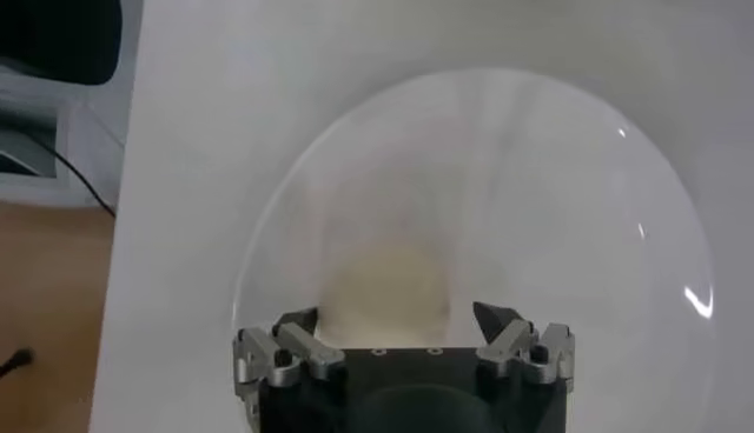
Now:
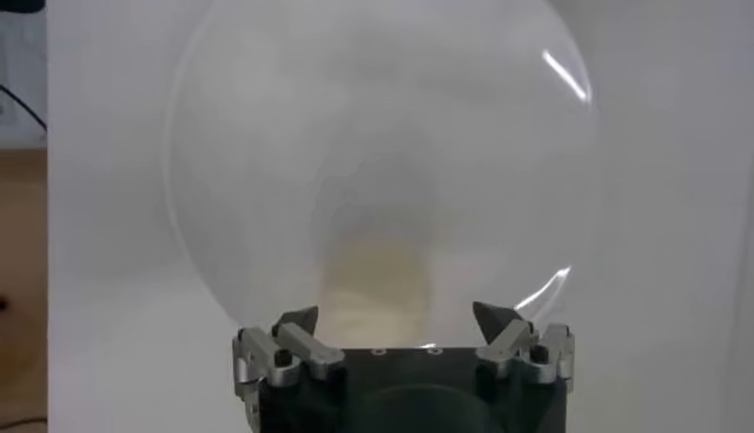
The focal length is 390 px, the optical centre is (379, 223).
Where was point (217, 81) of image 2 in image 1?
[296, 232]
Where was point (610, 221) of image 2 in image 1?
[720, 378]
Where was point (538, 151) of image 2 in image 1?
[641, 302]
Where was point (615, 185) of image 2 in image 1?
[724, 336]
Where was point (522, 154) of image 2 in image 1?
[622, 305]
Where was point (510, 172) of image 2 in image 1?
[607, 324]
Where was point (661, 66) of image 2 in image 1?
out of view
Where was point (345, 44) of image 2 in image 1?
[434, 185]
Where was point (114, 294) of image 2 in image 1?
out of view
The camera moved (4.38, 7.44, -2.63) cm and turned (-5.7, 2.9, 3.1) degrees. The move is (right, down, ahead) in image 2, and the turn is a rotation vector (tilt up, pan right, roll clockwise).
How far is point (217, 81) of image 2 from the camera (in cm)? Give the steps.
Same point in image 1: (296, 232)
Lens distortion: small
With the camera's turn undone = (296, 232) rotated by (5.7, -2.9, -3.1) degrees = (274, 198)
Parallax in y = 198 - 81 = 117 px
Pixels from centre = 198 - 223 = -25 px
Depth = (focal length * move down - pixels from centre * move ahead) / parallax = (390 * 7.44 - (-25) * (-2.63)) / 117 = (2901.6 - 65.75) / 117 = 2835.85 / 117 = 24.2 cm
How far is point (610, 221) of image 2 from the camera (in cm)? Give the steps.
Same point in image 1: (720, 378)
Lens distortion: small
With the camera's turn undone = (720, 378) rotated by (5.7, -2.9, -3.1) degrees = (683, 313)
Parallax in y = 313 - 221 = 92 px
Pixels from centre = 313 - 223 = 90 px
Depth = (focal length * move down - pixels from centre * move ahead) / parallax = (390 * 7.44 - 90 * (-2.63)) / 92 = (2901.6 - (-236.7)) / 92 = 3138.3 / 92 = 34.1 cm
